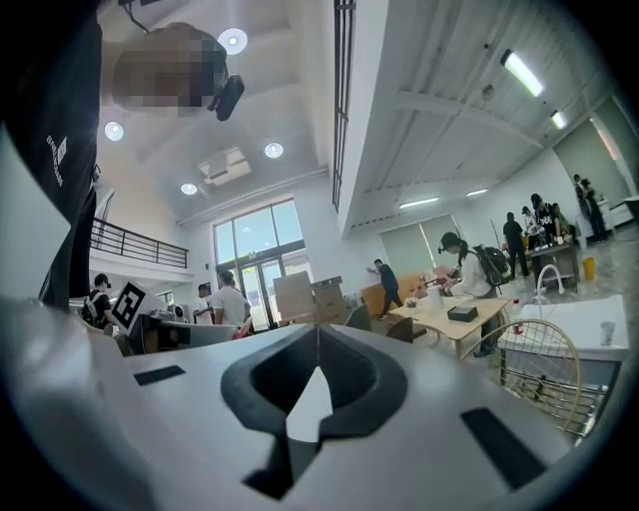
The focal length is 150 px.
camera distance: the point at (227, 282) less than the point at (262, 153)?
Yes
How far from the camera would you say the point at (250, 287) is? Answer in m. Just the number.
4.83
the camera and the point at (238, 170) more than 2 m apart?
Yes
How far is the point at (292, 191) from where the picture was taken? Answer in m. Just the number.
5.09
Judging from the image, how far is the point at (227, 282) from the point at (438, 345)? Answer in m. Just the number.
3.06
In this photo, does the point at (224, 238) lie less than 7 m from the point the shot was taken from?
Yes
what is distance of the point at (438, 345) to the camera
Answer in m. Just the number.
1.64
